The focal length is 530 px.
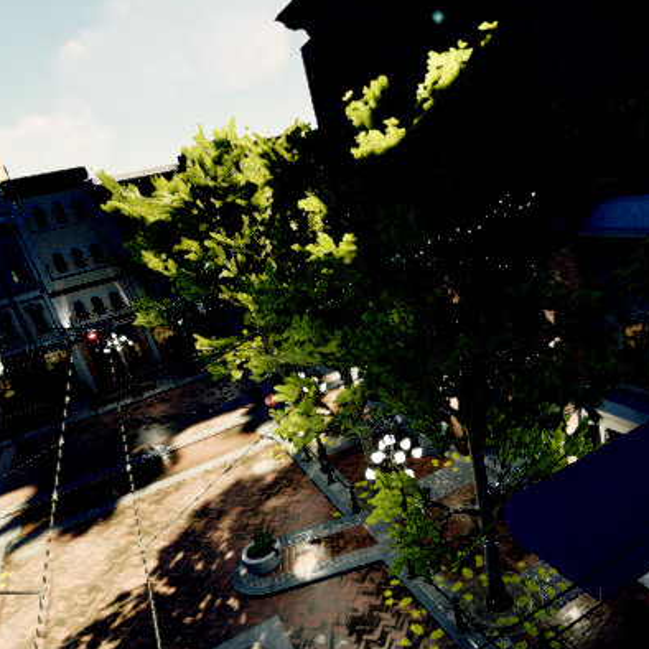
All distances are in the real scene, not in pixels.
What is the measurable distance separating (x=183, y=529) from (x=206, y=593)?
3.53 metres

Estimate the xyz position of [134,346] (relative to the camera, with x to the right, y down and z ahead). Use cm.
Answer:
(-1166, 166, 3438)

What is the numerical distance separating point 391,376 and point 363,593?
277 inches

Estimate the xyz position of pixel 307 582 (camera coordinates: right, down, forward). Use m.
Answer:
(-0.43, 6.59, 12.80)

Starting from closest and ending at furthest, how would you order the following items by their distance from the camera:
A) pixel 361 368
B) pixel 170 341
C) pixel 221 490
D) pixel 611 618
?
pixel 361 368 → pixel 611 618 → pixel 221 490 → pixel 170 341

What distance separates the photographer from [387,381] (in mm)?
7794

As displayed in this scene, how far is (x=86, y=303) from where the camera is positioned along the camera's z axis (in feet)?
109

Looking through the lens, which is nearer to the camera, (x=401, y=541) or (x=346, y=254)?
(x=346, y=254)

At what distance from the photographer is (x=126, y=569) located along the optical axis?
1556 cm

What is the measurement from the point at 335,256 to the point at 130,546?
1392cm

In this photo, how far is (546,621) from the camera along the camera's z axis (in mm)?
9793

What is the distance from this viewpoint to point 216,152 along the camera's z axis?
1726 centimetres

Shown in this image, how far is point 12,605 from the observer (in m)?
15.3

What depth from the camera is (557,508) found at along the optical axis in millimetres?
7064

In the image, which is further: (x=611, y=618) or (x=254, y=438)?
(x=254, y=438)

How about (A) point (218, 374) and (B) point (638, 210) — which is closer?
(B) point (638, 210)

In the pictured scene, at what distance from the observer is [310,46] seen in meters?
17.6

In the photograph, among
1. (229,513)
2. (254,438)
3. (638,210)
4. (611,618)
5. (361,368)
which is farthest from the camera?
(254,438)

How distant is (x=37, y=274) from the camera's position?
31.9 metres

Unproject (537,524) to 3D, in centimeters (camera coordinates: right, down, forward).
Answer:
(332, 312, 757)

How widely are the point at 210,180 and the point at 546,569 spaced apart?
14380 millimetres

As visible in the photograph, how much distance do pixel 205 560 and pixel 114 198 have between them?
19322mm

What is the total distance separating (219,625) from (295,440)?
4.84 metres
